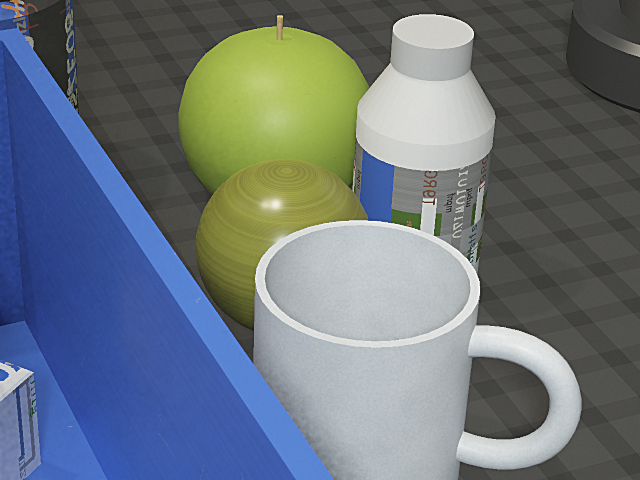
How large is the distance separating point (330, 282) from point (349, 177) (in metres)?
0.121

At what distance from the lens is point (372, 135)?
1.854 feet

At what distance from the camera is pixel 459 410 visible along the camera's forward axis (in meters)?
0.485

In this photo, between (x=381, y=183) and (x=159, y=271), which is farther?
(x=381, y=183)

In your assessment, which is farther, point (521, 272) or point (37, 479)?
point (521, 272)

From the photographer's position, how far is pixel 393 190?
56.9cm

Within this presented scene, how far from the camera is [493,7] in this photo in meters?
0.849

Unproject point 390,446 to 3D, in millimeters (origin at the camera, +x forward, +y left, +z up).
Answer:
(470, -22, -64)

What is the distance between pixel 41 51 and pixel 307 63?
106mm

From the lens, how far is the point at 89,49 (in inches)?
30.85

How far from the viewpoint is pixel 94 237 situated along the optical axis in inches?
17.86

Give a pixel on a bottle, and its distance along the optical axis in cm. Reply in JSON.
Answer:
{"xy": [427, 136], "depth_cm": 55.6}

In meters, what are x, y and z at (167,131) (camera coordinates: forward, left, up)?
(0.713, 0.072, 0.051)

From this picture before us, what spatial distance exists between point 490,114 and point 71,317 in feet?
0.582

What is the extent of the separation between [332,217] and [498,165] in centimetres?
17.3

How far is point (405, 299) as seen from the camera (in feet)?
1.697

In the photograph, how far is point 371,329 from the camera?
52.8 cm

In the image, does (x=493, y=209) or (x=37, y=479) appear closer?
(x=37, y=479)
